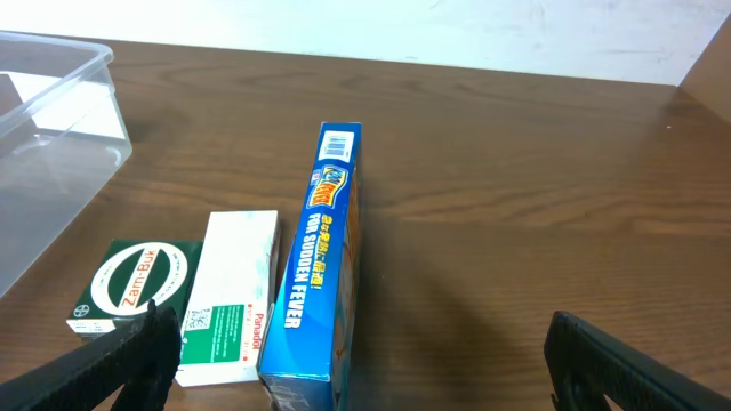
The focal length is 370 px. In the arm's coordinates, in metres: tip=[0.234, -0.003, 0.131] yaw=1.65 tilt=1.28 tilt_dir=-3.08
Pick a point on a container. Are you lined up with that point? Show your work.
Container: pixel (64, 142)
Where the gripper would land if lowered straight down: below the picture
Gap right in the picture ≈ -0.223 m
Gap up in the picture ≈ 0.190 m
Picture right, in the arm's axes = (cos(yaw), sin(yaw)) = (cos(1.65), sin(1.65)) = (-0.079, 0.997)
Picture up, in the arm's axes = (-sin(yaw), cos(yaw)) = (-0.997, -0.079)
Move = gap right × picture right + gap up × picture up = -0.223 × (-0.079, 0.997) + 0.190 × (-0.997, -0.079) = (-0.172, -0.237) m
Goal = tip + move = (0.234, -0.003) + (-0.172, -0.237) = (0.062, -0.240) m
Length of the move = √((-0.172)² + (-0.237)²) = 0.293 m
Lined up (within 0.02 m)? 0.293 ≥ 0.02, so no
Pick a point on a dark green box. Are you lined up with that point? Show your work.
Dark green box: pixel (145, 272)
Where the gripper would land if lowered straight down: below the picture
Gap right in the picture ≈ -0.135 m
Gap up in the picture ≈ 0.101 m
Picture right, in the arm's axes = (cos(yaw), sin(yaw)) = (cos(1.65), sin(1.65)) = (-0.079, 0.997)
Picture up, in the arm's axes = (-sin(yaw), cos(yaw)) = (-0.997, -0.079)
Move = gap right × picture right + gap up × picture up = -0.135 × (-0.079, 0.997) + 0.101 × (-0.997, -0.079) = (-0.090, -0.143) m
Goal = tip + move = (0.234, -0.003) + (-0.090, -0.143) = (0.144, -0.146) m
Length of the move = √((-0.090)² + (-0.143)²) = 0.169 m
Lined up (within 0.02 m)? 0.169 ≥ 0.02, so no
